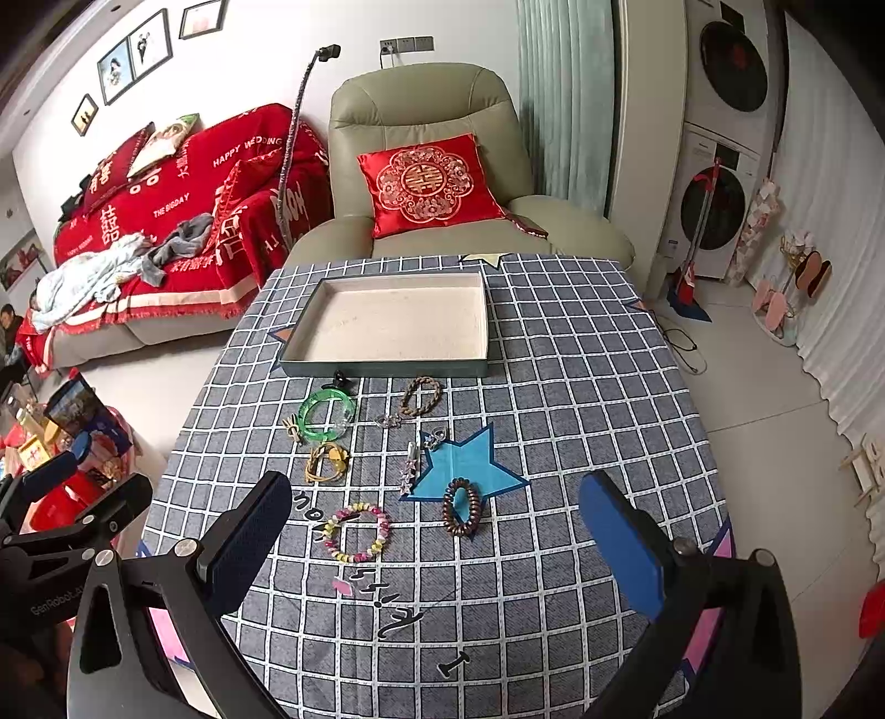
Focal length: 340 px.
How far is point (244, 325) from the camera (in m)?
0.58
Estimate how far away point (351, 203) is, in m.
1.15
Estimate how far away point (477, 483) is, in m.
0.35
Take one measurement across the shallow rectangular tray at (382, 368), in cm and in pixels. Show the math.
Physical span ≈ 30.6 cm
Opposite edges: (295, 325), (488, 324)
Span in the image = sqrt((488 - 295)^2 + (325 - 324)^2) = 193 px
